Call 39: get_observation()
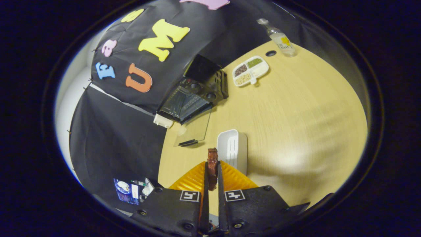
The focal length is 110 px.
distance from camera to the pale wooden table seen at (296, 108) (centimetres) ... 21.1
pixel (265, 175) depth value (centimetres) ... 19.4
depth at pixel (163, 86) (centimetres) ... 78.5
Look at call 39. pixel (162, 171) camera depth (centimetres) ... 62.7
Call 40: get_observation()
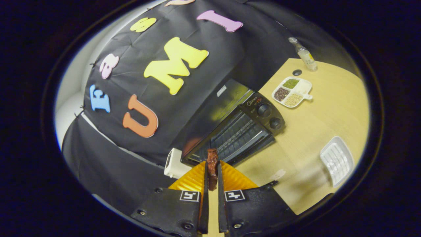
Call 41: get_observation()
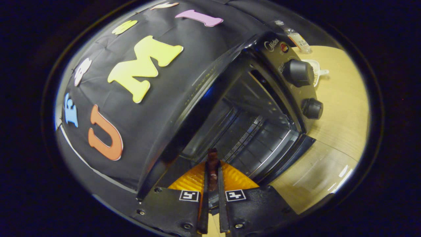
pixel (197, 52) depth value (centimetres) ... 40.8
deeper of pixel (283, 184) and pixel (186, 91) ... pixel (186, 91)
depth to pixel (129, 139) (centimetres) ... 39.4
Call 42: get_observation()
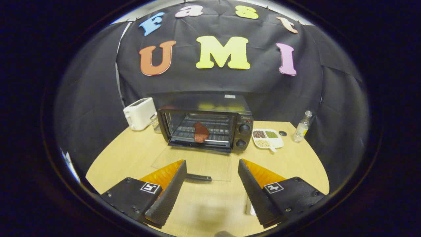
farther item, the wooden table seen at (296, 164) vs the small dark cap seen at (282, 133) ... small dark cap
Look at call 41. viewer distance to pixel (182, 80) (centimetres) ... 43.0
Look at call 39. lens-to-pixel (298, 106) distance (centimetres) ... 20.8
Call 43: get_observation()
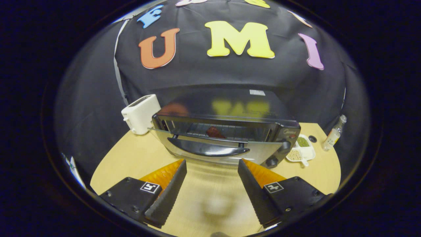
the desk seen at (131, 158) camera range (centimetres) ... 31.4
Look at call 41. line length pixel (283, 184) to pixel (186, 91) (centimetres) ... 49.1
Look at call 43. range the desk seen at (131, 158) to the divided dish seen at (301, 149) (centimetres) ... 68.1
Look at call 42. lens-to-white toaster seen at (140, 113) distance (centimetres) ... 50.4
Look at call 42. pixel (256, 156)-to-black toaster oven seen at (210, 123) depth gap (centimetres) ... 16.3
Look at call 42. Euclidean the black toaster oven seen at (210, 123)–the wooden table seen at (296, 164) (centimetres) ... 48.6
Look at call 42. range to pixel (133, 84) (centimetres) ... 63.6
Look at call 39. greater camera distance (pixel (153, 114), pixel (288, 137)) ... pixel (153, 114)
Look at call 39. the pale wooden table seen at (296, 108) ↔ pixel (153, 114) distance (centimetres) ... 126.4
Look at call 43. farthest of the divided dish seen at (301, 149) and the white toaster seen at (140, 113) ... white toaster
